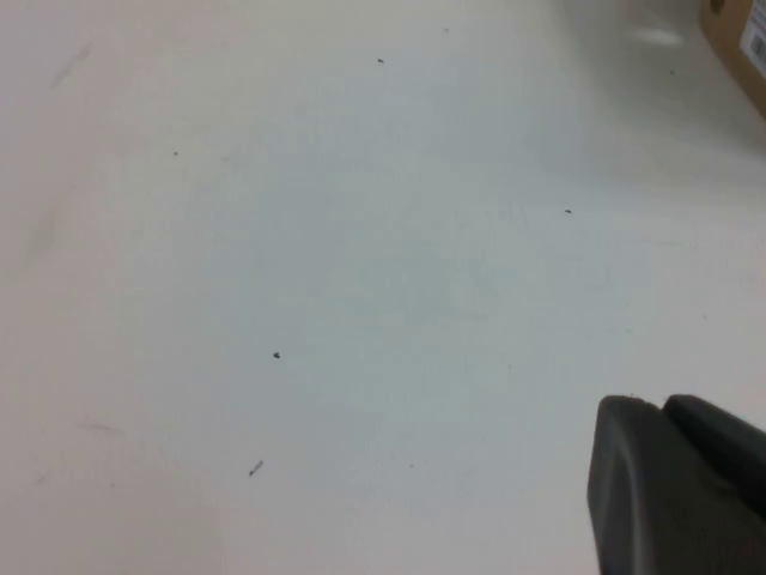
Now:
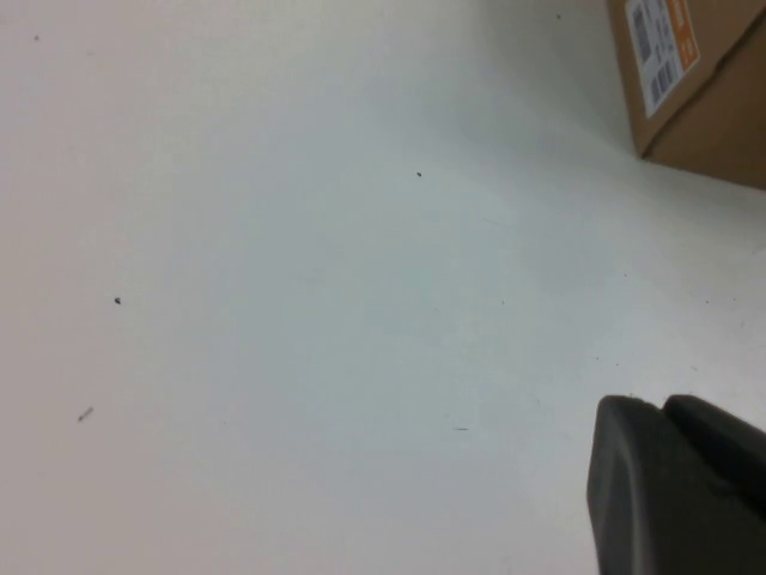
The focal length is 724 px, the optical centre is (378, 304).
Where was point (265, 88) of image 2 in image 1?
[362, 160]
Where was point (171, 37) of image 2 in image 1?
[269, 135]
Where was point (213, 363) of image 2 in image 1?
[348, 399]
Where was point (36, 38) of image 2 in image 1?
[145, 151]
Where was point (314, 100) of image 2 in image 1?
[412, 162]
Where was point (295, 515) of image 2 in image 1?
[470, 552]
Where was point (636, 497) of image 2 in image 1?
on the gripper
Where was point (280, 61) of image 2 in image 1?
[374, 138]
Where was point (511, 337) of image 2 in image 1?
[683, 341]
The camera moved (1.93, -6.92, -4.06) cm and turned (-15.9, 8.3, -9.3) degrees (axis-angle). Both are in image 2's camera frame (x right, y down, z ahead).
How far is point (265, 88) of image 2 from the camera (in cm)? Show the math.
In image 1: (362, 160)
Lens distortion: small
Without the rotation = (362, 160) rotated by (15.9, -8.3, 9.3) degrees = (293, -80)
Shift in y = -80 - 88 = -168 px
Pixels from centre = -80 - 304 = -384 px
Depth = (focal length * move down - pixels from centre * move ahead) / shift = (724 * (-6.92) - (-384) * (-4.06)) / (-168) = (-5010.08 - 1559.04) / (-168) = -6569.12 / (-168) = 39.1 cm
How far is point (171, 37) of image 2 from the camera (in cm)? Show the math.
In image 1: (269, 135)
Lens distortion: small
Without the rotation = (269, 135) rotated by (15.9, -8.3, 9.3) degrees = (190, -136)
Shift in y = -136 - 37 = -173 px
Pixels from centre = -136 - 304 = -440 px
Depth = (focal length * move down - pixels from centre * move ahead) / shift = (724 * (-6.92) - (-440) * (-4.06)) / (-173) = (-5010.08 - 1786.4) / (-173) = -6796.48 / (-173) = 39.3 cm
